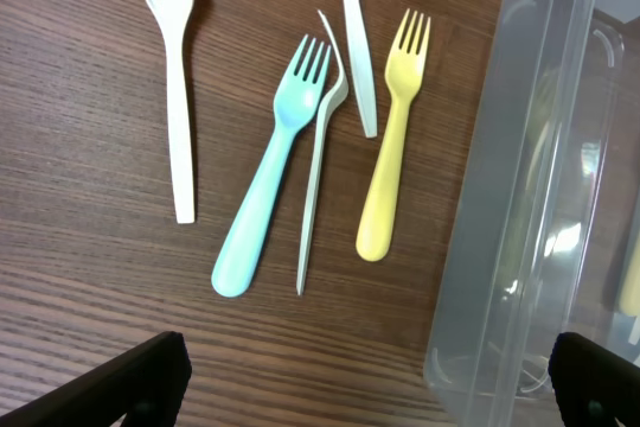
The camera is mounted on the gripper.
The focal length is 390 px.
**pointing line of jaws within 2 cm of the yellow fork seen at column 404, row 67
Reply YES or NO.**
NO.

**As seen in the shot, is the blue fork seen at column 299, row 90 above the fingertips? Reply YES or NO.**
YES.

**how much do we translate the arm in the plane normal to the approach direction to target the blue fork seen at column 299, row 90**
4.4 cm left and 3.7 cm up.

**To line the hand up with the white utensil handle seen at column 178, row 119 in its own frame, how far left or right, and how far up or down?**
10.9 cm left and 2.6 cm up.

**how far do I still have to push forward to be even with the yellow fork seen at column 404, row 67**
19.5 cm.

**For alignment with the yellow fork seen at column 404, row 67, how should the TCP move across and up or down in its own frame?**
2.1 cm right and 4.8 cm up.

